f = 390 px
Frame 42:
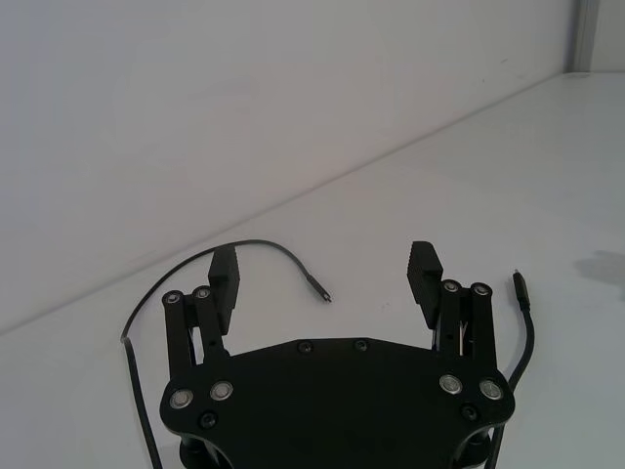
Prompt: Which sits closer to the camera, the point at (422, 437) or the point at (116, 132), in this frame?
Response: The point at (422, 437)

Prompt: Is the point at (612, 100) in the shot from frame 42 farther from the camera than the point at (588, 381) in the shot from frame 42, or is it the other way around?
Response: The point at (612, 100) in the shot from frame 42

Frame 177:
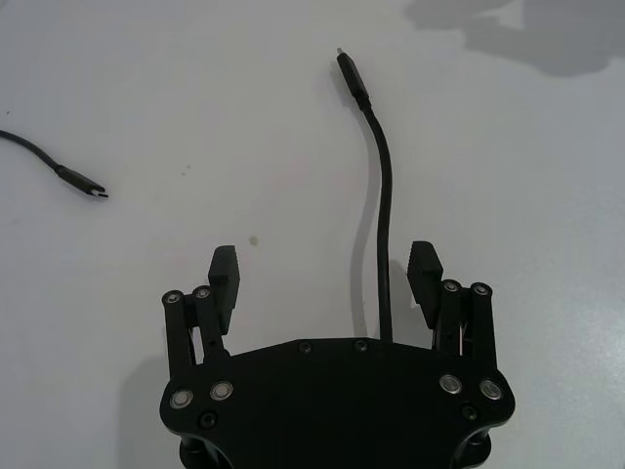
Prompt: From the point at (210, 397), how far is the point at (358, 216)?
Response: 5.1 inches

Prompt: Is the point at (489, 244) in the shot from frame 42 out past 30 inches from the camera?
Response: No

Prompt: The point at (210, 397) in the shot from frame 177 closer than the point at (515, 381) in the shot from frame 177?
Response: Yes

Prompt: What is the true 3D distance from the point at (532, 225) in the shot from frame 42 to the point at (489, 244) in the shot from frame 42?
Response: 2.1 inches

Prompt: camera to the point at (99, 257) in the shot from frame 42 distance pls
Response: 18.9 inches

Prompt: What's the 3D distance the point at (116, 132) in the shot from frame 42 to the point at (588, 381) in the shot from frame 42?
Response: 19.8 inches

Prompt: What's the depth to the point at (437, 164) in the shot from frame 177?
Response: 8.2 inches

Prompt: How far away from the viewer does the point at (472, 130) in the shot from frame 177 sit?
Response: 8.4 inches

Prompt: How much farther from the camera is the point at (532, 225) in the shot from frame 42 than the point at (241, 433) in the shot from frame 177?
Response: 11.9 inches

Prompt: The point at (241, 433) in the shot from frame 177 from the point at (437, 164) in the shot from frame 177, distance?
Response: 6.7 inches

